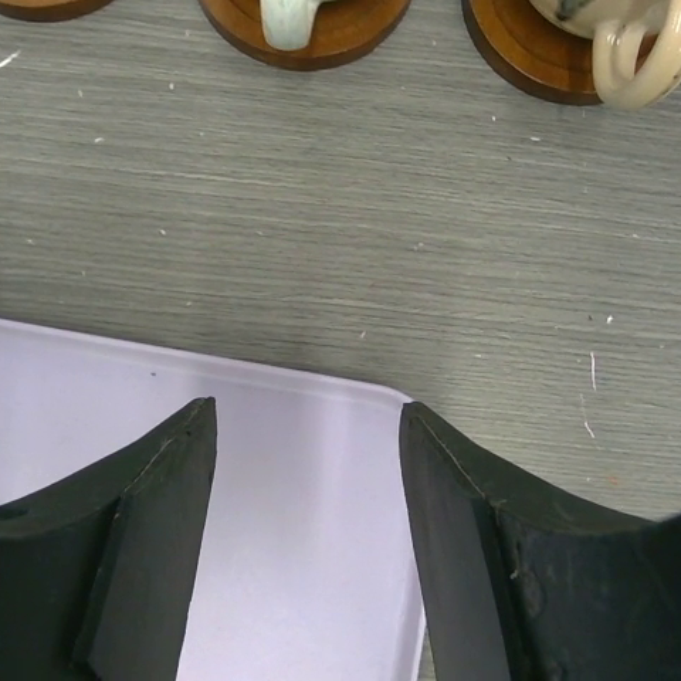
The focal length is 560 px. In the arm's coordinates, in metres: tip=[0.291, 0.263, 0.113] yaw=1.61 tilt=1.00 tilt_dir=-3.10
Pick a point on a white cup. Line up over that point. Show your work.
White cup: pixel (616, 24)
Spot straight below the gripper: (312, 416)
Gap right in the image ≈ 0.120 m
Gap up in the image ≈ 0.151 m
Image right, in the arm's axes = (cos(yaw), sin(yaw)) = (cos(1.61), sin(1.61)) = (-0.039, 0.999)
Image up, in the arm's axes = (-sin(yaw), cos(yaw)) = (-0.999, -0.039)
Move = gap right * image right + gap up * image up = 0.120 * (-0.039, 0.999) + 0.151 * (-0.999, -0.039) = (-0.156, 0.114) m
New position = tip + move = (0.291, 0.263) + (-0.156, 0.114) = (0.135, 0.377) m
Length of the move = sqrt((-0.156)^2 + 0.114^2) = 0.193 m
Lined up before moving (within 0.02 m)? 0.193 >= 0.02, so no
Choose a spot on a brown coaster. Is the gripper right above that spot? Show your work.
Brown coaster: pixel (348, 29)
Spot straight below the gripper: (312, 416)
Gap right in the image ≈ 0.017 m
Gap up in the image ≈ 0.174 m
Image right, in the arm's axes = (cos(yaw), sin(yaw)) = (cos(1.61), sin(1.61)) = (-0.039, 0.999)
Image up, in the arm's axes = (-sin(yaw), cos(yaw)) = (-0.999, -0.039)
Move = gap right * image right + gap up * image up = 0.017 * (-0.039, 0.999) + 0.174 * (-0.999, -0.039) = (-0.174, 0.010) m
New position = tip + move = (0.291, 0.263) + (-0.174, 0.010) = (0.117, 0.273) m
Length of the move = sqrt((-0.174)^2 + 0.010^2) = 0.174 m
Lined up (within 0.02 m)? 0.174 >= 0.02, so no
